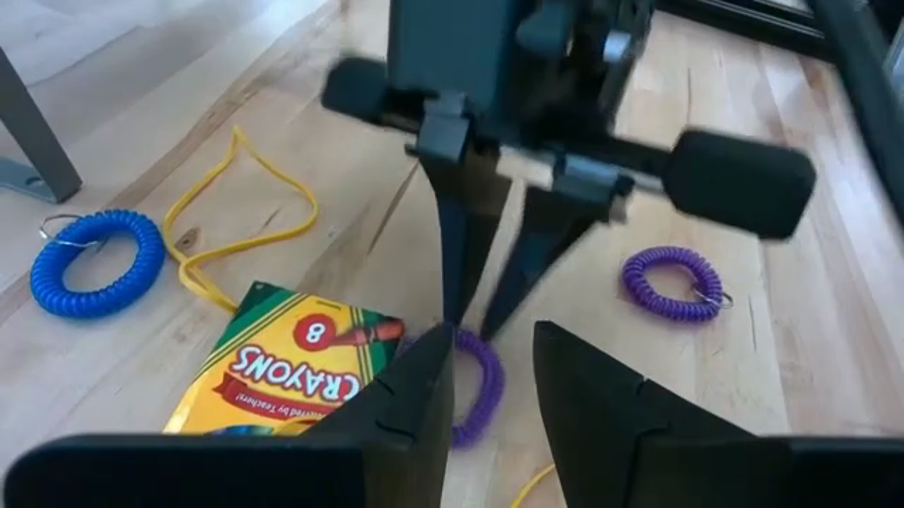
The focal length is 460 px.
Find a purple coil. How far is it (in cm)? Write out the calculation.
Location: (680, 311)
Endpoints: (627, 259), (720, 306)
Size in pixels = √((720 − 627)² + (306 − 259)²) = 104 px
Real size ≈ 5.3 cm
Depth = focal length × real size / size in pixels = 460 × 5.3 / 104 = 23.4 cm
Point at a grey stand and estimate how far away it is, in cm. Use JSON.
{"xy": [48, 181], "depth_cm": 21.2}
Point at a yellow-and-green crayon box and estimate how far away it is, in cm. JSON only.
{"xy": [305, 346], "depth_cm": 18.8}
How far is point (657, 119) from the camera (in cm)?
36.4
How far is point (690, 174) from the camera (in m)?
0.136
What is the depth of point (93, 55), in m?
0.297
